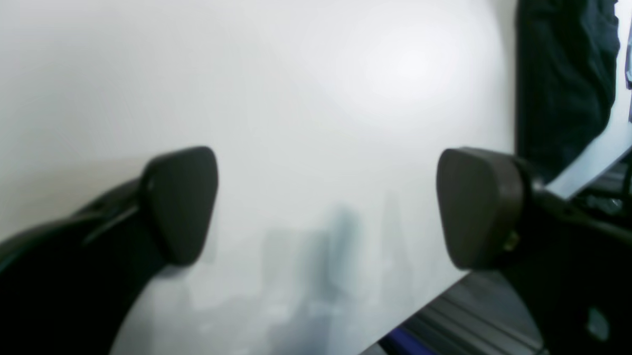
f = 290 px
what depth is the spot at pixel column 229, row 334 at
Somewhere near 13.6 centimetres.
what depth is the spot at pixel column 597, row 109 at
Somewhere near 28.3 centimetres.
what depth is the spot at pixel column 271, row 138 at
Somewhere near 12.5 centimetres.
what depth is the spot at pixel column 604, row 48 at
Somewhere near 26.7 centimetres.
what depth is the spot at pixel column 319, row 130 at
Somewhere near 13.8 centimetres.
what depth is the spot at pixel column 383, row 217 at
Somewhere near 17.9 centimetres.
